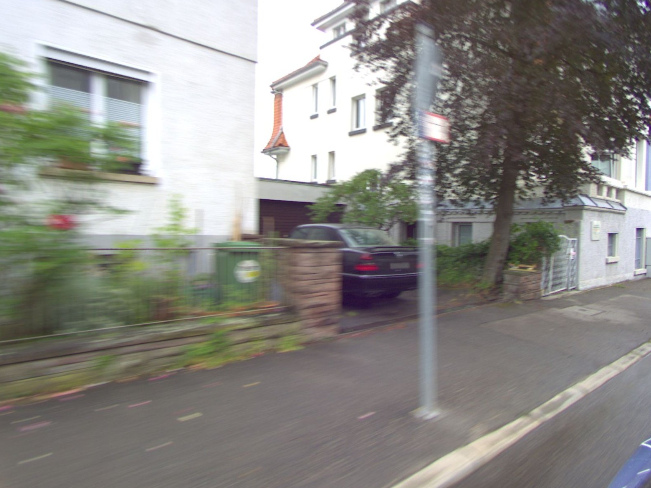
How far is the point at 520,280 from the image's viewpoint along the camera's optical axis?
8.32m

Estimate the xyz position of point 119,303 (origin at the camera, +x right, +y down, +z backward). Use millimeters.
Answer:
(-2085, 577, -4159)

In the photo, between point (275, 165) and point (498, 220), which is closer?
point (498, 220)

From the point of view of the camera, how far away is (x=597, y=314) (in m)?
7.44

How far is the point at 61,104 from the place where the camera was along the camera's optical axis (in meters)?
3.03

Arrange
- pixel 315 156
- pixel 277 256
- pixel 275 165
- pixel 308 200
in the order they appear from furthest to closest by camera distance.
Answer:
pixel 275 165 → pixel 315 156 → pixel 308 200 → pixel 277 256

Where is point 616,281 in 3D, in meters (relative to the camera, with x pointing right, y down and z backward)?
(8.58, 1.06, -12.13)

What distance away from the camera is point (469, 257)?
400 inches

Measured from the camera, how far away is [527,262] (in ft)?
28.6

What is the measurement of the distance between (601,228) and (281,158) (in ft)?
47.6

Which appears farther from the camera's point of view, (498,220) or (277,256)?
(498,220)

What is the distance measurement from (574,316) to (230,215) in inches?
249

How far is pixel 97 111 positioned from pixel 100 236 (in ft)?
11.4

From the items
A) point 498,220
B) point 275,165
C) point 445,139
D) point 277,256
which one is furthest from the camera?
point 275,165

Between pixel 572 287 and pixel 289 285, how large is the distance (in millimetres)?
8772

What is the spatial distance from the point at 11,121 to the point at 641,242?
17.5 m

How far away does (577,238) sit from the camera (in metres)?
10.5

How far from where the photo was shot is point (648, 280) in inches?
522

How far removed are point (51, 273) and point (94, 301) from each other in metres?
0.47

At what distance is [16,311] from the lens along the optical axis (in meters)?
3.32

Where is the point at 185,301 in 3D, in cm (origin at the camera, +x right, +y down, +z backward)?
(-165, 65, -483)

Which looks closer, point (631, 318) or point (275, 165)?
point (631, 318)

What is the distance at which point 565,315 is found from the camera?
7178mm
